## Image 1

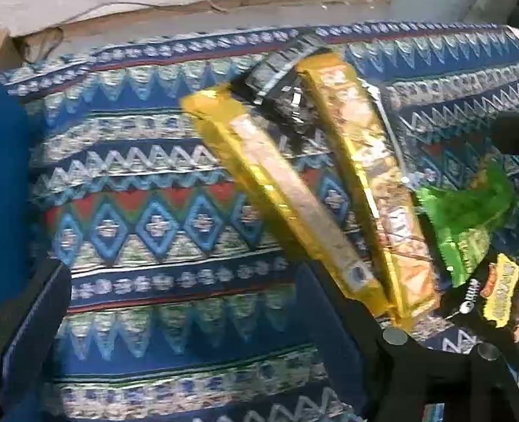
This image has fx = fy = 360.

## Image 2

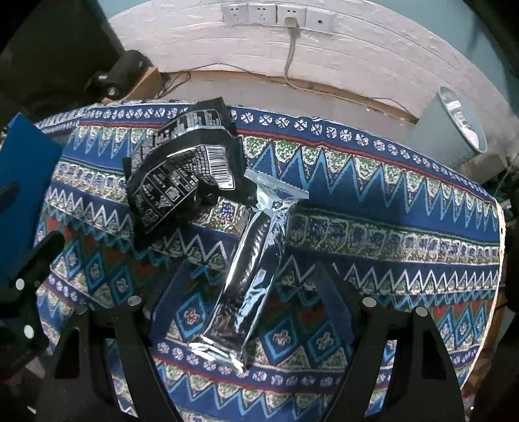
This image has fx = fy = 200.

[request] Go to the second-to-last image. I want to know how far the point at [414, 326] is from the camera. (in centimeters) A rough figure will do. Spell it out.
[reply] Twenty-five centimetres
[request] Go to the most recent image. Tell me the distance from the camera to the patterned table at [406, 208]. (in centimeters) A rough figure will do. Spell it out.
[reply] Thirteen centimetres
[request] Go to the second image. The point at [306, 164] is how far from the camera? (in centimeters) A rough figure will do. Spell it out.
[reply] Fourteen centimetres
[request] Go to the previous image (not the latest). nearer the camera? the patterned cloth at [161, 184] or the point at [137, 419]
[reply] The point at [137, 419]
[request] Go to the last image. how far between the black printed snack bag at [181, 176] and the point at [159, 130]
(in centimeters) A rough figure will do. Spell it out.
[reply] Four centimetres
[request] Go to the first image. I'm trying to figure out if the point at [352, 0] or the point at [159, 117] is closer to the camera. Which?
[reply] The point at [159, 117]
